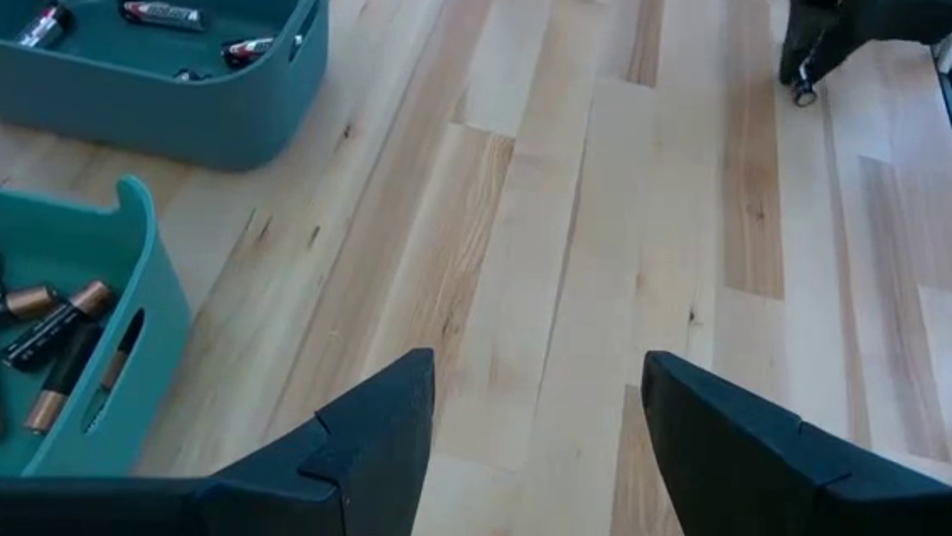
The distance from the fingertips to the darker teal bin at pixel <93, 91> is 272 mm.
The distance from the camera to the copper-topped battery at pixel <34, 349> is 239 mm.
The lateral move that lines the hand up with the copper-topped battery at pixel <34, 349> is 214 mm left.
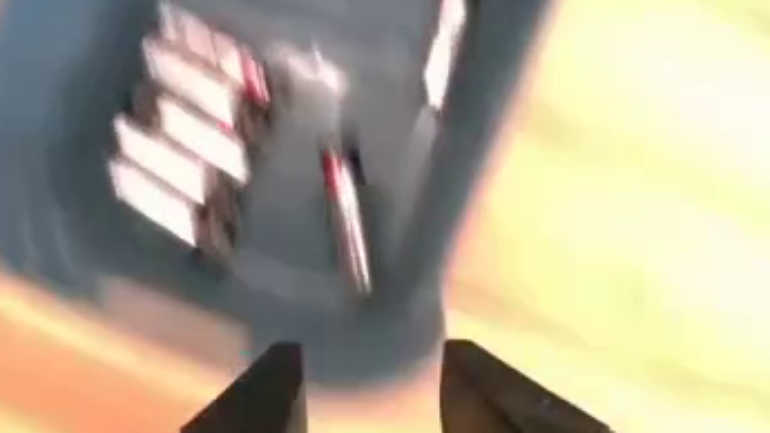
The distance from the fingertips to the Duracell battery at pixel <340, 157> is 156 mm.
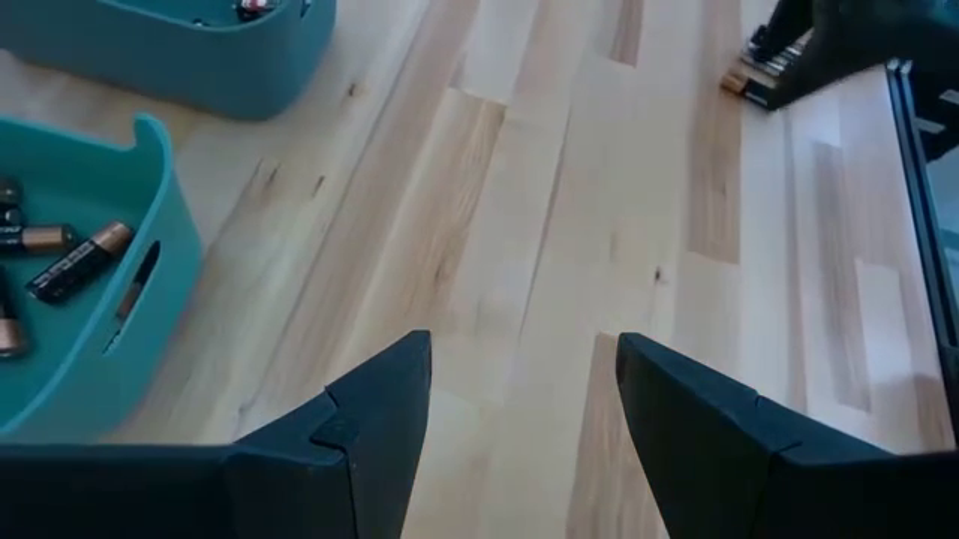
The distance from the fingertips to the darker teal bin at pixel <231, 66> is 236 mm.
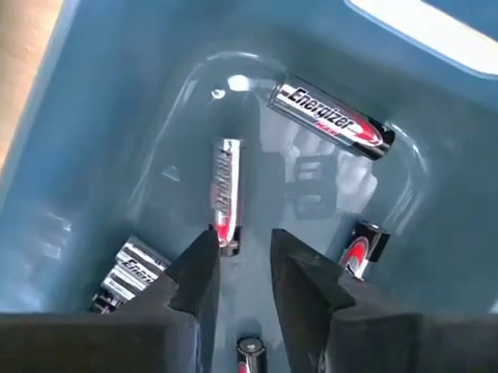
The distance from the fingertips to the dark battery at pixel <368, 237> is 66 mm.
